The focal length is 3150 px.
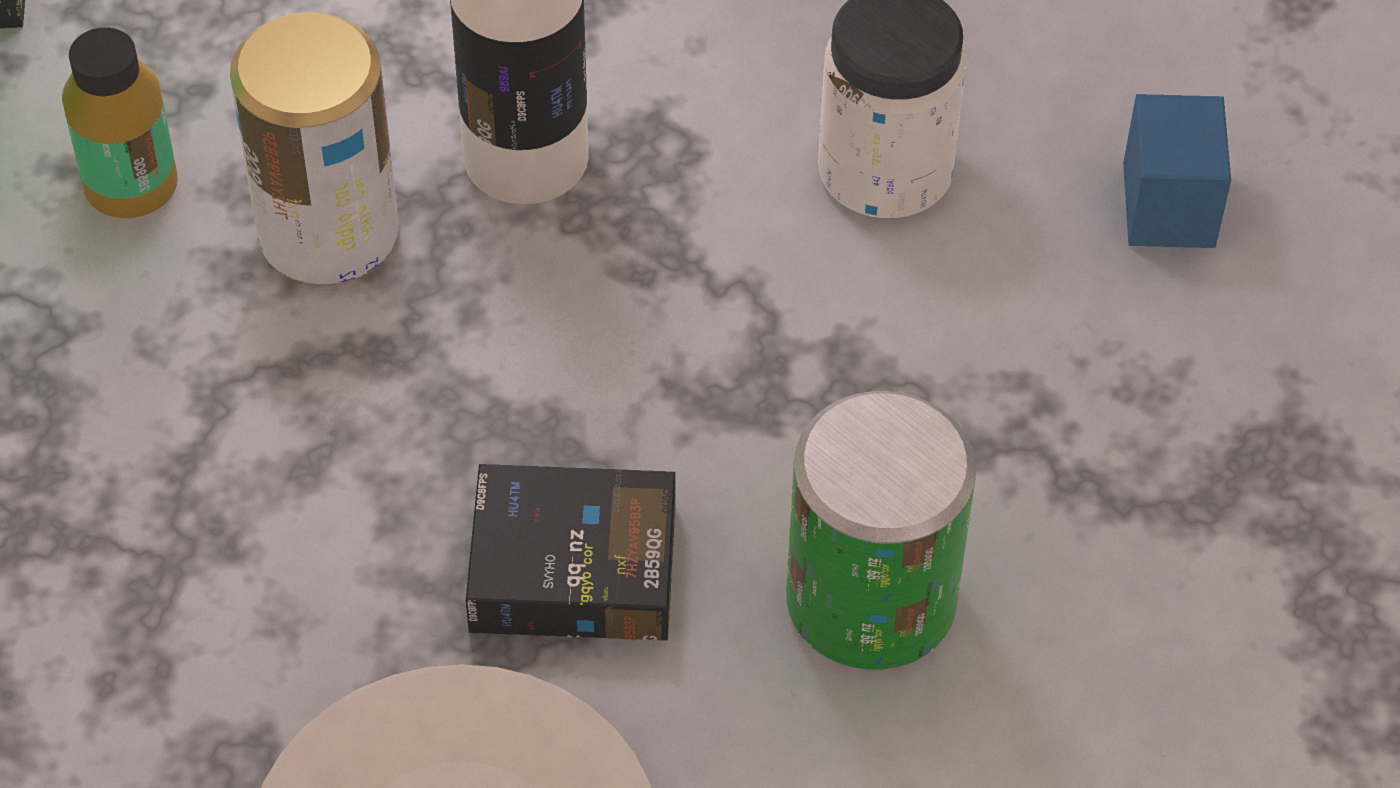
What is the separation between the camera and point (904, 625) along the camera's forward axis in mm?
1312

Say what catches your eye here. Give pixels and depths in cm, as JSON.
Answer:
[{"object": "can", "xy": [316, 147], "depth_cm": 137.5}, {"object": "bottle", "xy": [118, 126], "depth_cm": 143.0}]

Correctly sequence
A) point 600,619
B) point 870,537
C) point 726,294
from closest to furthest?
point 870,537 < point 600,619 < point 726,294

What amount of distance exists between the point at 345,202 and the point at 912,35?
266mm

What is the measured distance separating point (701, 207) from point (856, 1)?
129mm

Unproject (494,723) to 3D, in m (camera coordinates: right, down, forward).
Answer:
(-0.086, 0.138, 1.315)

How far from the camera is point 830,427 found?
1.283m

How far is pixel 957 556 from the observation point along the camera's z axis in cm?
129.8

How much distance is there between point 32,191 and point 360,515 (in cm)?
24.7

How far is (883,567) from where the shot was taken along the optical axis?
1272mm

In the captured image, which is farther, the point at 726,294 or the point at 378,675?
the point at 726,294

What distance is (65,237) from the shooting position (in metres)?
1.475

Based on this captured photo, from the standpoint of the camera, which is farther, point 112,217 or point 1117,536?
point 112,217

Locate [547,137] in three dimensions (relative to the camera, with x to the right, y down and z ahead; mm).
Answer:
(-70, -119, 1453)

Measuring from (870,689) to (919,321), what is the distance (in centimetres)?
19.7

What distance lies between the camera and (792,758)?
1.320 m

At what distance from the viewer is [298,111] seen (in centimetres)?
136.2

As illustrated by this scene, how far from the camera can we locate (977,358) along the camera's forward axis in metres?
1.440
